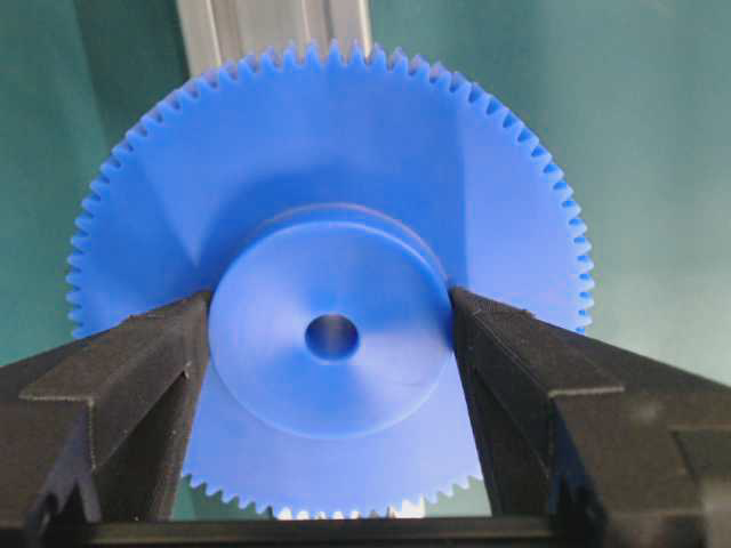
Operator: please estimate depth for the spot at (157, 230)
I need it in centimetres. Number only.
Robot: 17.0
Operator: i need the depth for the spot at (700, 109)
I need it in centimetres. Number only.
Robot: 26.7
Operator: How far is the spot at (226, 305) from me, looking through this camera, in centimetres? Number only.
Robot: 15.7
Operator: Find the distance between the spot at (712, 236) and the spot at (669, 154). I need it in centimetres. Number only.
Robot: 3.9
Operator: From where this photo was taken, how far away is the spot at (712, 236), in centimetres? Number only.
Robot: 28.4
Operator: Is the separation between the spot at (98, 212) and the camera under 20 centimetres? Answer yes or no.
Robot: Yes.
